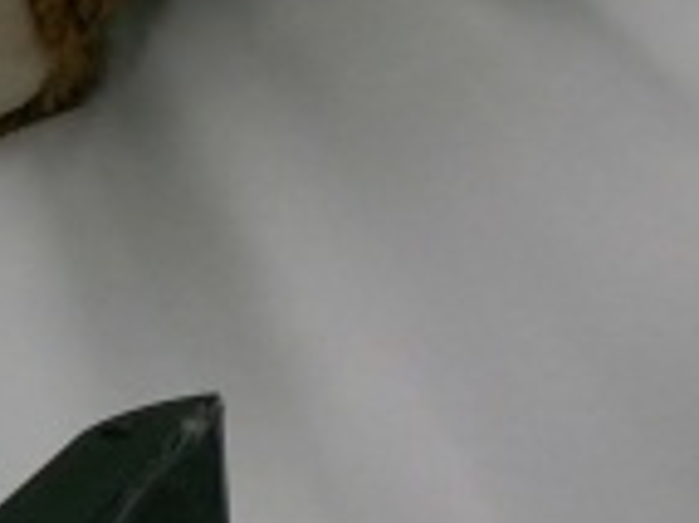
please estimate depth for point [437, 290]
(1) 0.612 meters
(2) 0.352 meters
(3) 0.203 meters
(3)
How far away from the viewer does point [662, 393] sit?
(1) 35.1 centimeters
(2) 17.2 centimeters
(2)
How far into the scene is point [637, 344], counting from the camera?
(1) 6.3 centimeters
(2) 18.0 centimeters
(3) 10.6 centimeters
(2)
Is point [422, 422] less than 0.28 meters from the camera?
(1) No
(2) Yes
(2)
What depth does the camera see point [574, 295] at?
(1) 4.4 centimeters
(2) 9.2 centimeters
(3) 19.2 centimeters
(3)
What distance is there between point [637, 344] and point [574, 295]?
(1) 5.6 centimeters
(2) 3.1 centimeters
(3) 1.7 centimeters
(3)
